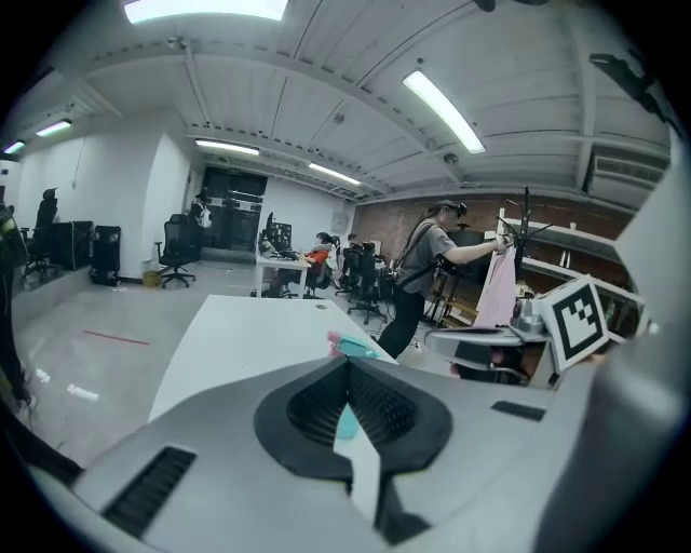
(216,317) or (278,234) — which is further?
(278,234)

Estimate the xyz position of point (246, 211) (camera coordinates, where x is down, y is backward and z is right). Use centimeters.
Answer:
(-190.7, -415.5, -280.9)

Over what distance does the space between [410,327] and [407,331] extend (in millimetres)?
39

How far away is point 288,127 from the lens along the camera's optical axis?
2.163 m

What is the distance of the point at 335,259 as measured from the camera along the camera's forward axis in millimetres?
2325

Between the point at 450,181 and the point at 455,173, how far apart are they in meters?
0.447

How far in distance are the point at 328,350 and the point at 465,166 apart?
3.454 m

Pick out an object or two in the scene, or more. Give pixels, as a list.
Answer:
- pale ribbed ceiling [324,97]

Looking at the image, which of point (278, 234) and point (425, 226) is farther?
point (278, 234)

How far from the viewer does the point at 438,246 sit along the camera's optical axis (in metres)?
1.006

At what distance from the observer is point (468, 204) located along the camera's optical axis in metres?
2.457

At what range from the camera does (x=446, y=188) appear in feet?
9.022

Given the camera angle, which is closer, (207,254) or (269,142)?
(269,142)

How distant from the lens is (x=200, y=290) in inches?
83.48

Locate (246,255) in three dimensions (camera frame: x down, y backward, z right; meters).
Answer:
(-0.640, -4.463, -2.901)

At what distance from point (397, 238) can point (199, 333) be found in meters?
4.104

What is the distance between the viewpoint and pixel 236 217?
160.47 inches

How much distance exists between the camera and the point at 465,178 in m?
2.432
